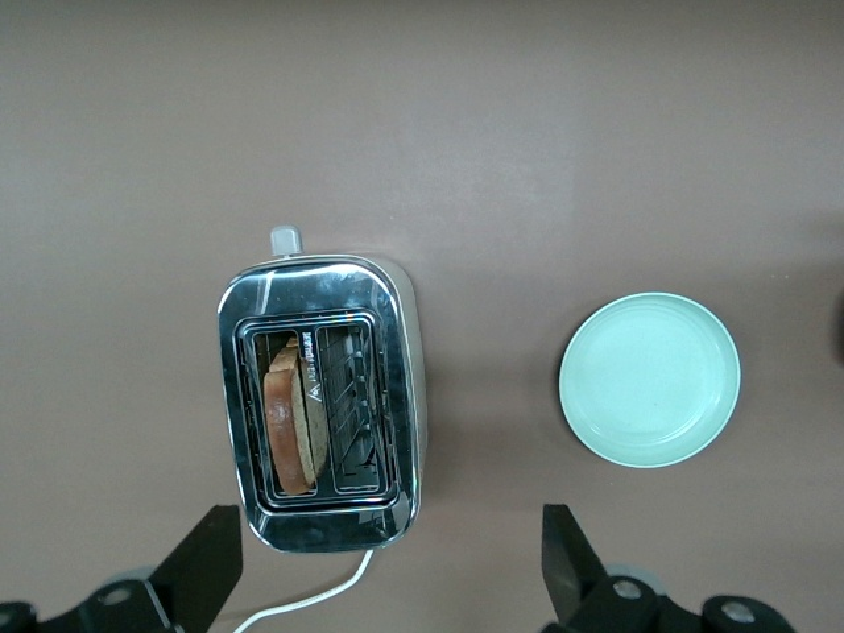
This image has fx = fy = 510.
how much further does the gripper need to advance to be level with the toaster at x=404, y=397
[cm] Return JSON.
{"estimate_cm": 24.8}

